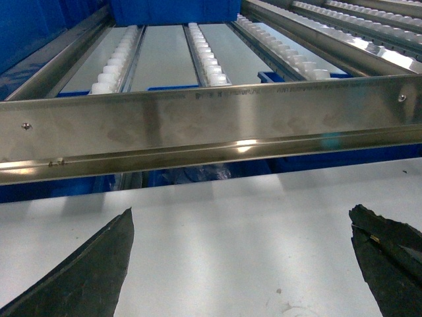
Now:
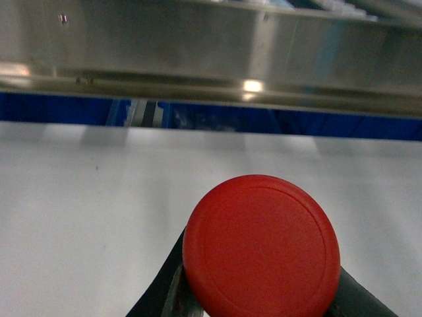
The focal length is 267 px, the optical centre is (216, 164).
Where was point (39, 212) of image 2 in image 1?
[24, 289]
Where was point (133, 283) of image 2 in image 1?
out of view
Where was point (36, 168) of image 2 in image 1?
[20, 245]
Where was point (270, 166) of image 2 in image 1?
[237, 210]
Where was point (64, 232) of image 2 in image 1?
hidden
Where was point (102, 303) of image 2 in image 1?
out of view
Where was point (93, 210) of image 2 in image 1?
hidden
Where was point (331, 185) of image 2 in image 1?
[296, 220]
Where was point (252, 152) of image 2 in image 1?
[220, 199]
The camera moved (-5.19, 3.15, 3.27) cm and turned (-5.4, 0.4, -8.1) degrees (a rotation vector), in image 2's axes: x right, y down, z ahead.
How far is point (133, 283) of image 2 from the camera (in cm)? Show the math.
Match in image 1: out of view, so can't triangulate
Depth by eye: about 24.5 cm
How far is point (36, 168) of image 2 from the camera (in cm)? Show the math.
Match in image 1: (20, 245)
Lens distortion: small
With the camera's turn undone = (20, 245) rotated by (5.4, -0.4, 8.1) degrees = (13, 191)
Parallax in x = 13 - 36 = -23 px
Pixels from centre = 13 - 216 = -203 px
Depth = (focal length * move right - pixels from centre * move ahead) / parallax = (267 * (-5.19) - (-203) * 3.27) / (-23) = (-1385.73 - (-663.81)) / (-23) = -721.92 / (-23) = 31.4 cm
